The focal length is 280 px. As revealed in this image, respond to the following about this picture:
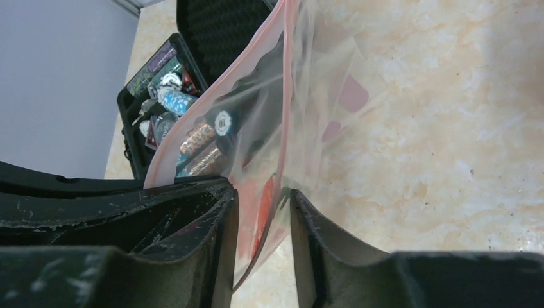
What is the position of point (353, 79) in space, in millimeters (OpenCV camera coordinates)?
(119, -112, 406)

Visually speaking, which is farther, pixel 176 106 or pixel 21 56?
pixel 21 56

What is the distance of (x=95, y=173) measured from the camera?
0.71 meters

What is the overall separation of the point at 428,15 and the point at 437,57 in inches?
2.58

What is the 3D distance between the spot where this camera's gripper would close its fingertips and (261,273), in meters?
0.31

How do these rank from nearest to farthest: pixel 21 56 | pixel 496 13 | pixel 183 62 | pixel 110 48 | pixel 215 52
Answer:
pixel 496 13 < pixel 215 52 < pixel 183 62 < pixel 21 56 < pixel 110 48

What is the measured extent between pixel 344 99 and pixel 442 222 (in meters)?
0.20

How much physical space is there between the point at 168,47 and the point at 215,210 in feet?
1.69

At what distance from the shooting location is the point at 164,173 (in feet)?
0.47

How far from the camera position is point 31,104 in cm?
59.3

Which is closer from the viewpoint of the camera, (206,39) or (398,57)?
(398,57)

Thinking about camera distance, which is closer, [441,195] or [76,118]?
[441,195]

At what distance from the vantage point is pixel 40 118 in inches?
23.86

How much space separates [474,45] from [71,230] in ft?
1.43

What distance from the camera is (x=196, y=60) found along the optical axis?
0.50 m

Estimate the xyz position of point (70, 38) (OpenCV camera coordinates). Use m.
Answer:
(-0.480, -0.280, 0.651)

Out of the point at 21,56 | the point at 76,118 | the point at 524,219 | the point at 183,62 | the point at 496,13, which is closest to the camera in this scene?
the point at 524,219

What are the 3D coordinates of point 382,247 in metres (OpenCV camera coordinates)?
(0.030, 0.025, 0.076)

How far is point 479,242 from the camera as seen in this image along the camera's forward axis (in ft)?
0.98

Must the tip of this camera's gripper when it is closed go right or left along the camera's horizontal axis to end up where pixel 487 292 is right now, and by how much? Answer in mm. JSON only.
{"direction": "right", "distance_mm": 28}

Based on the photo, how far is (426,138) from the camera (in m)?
0.34

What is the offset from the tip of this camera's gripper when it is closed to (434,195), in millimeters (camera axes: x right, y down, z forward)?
(198, 27, 180)

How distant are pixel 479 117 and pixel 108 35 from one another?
2.745ft

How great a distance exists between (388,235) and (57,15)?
0.81 m

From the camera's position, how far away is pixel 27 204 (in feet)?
0.32

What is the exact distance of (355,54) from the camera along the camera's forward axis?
41.2cm

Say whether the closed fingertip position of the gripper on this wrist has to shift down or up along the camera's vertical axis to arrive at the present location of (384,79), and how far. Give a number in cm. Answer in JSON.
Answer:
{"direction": "up", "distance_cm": 12.7}
